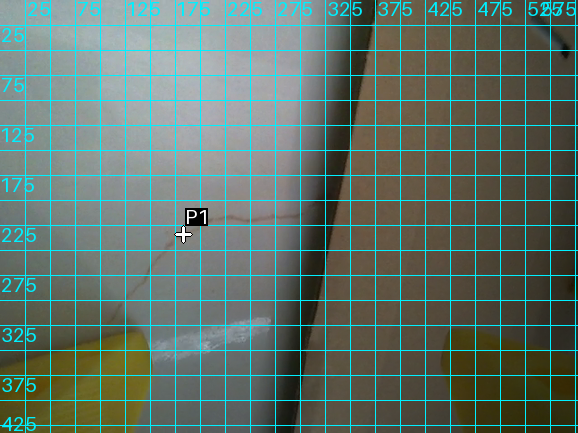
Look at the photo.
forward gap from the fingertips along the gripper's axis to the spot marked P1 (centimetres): 1
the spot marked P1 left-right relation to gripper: left
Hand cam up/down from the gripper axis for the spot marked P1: up
